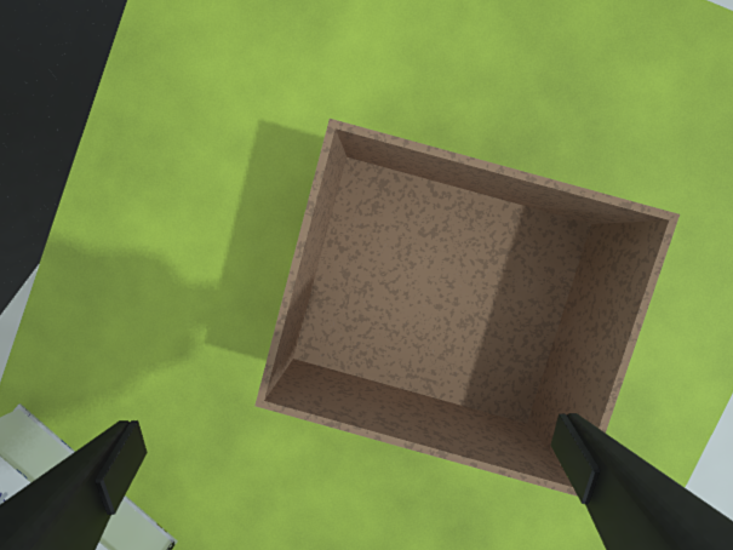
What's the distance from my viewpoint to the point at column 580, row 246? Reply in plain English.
The depth is 22.3 cm.

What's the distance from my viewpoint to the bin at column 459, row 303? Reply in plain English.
The depth is 22.8 cm.

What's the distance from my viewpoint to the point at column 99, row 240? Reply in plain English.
The depth is 23.3 cm.

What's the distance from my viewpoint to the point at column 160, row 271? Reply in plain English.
The depth is 23.4 cm.

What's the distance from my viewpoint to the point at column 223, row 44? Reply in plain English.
The depth is 22.2 cm.

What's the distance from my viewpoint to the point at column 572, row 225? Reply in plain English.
The depth is 22.2 cm.

